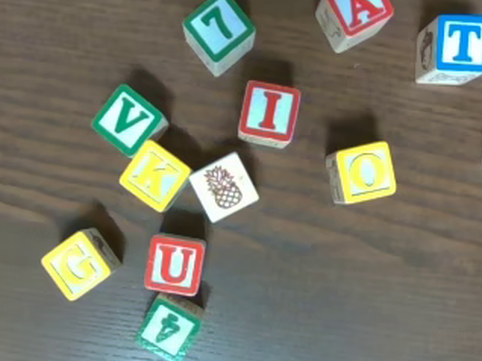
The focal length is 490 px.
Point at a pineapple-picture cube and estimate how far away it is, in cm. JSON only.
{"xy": [222, 182], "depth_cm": 27.4}
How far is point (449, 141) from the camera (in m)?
0.30
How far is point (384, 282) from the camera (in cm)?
30.8
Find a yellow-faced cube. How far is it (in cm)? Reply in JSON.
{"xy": [155, 176], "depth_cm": 27.5}
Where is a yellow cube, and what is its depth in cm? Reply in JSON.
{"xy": [81, 263], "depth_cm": 27.9}
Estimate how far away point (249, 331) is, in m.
0.31
